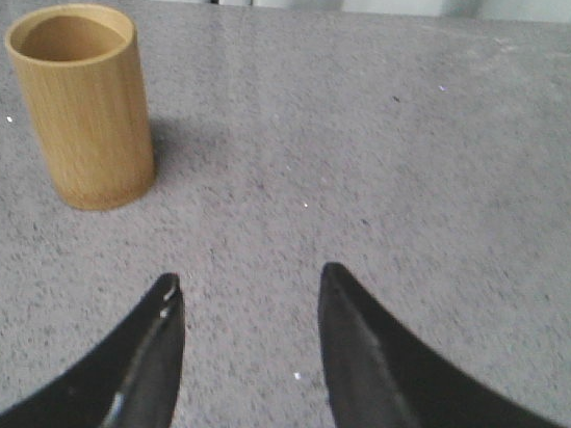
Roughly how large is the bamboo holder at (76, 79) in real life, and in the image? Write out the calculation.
Physical span ≈ 14.3 cm
Edge pixels: (59, 5), (127, 202)
Span in the image = sqrt((127 - 59)^2 + (202 - 5)^2) = 208 px
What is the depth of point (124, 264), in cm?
34.7
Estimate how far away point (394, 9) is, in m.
0.656
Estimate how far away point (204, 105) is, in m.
0.486
